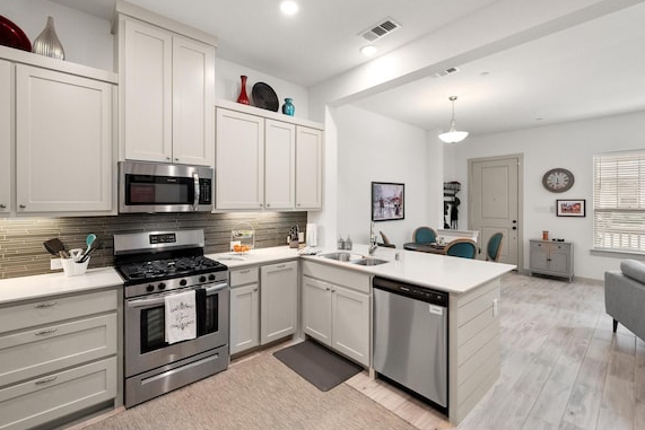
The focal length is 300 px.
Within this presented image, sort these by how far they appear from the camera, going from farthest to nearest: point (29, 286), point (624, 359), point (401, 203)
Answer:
point (401, 203) → point (624, 359) → point (29, 286)

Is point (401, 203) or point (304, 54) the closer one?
point (304, 54)

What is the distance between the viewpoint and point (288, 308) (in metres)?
3.03

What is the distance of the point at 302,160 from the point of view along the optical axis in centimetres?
344

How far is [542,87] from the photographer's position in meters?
3.91

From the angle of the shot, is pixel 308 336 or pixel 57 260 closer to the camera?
pixel 57 260

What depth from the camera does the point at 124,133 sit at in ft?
7.26

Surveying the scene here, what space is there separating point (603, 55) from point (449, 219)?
4374mm

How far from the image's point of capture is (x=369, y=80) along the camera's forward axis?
10.2 ft

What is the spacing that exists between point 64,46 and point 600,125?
765cm

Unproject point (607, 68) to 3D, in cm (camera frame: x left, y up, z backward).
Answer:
(-315, 163, -335)

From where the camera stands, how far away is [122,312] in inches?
81.0

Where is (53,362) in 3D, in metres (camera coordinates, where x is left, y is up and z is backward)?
(1.69, -0.93, -1.82)

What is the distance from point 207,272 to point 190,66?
1.79 m

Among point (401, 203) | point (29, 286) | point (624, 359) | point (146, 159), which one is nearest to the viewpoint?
point (29, 286)

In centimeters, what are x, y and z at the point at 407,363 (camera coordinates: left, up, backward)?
(-62, -110, -224)

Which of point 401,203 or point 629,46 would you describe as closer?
point 629,46

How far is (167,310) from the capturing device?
218 centimetres

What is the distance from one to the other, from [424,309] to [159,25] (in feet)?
9.88

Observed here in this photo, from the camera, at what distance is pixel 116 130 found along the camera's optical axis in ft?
7.23

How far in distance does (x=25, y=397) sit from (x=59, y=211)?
45.5 inches

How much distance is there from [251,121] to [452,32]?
1955 mm

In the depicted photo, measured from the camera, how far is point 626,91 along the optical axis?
4.08 metres
